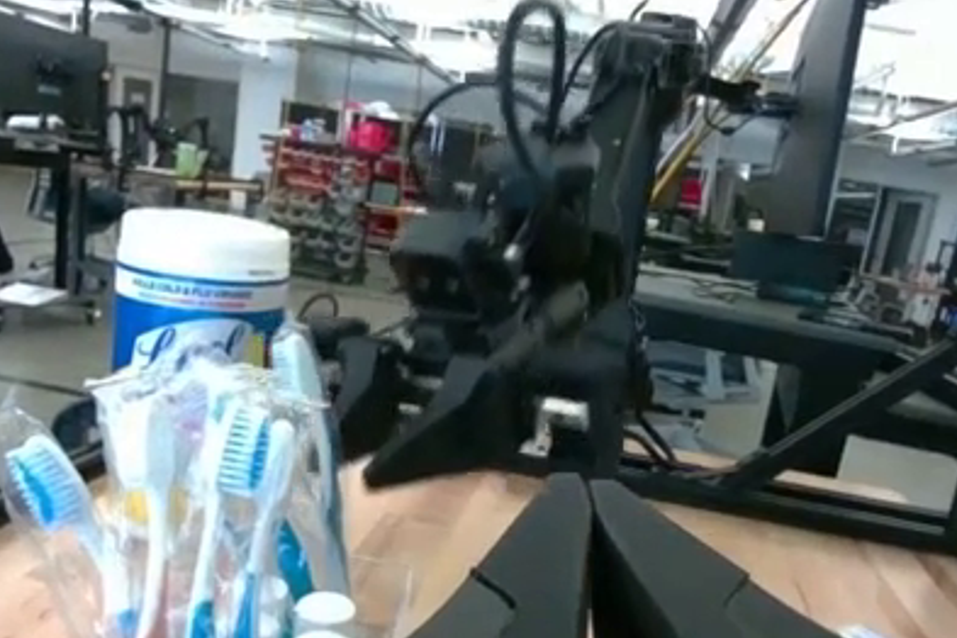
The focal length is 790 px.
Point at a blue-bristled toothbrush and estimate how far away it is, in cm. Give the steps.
Location: (49, 488)
Opposite edges: (23, 443), (133, 630)
Size in the image = √((133 − 23)² + (630 − 443)²) = 217 px
Real size ≈ 6.9 cm
Depth = focal length × real size ÷ size in the image = 790 × 6.9 ÷ 217 = 25.1 cm
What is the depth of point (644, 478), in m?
0.619
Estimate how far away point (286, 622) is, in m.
0.275
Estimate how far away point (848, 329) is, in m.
0.856
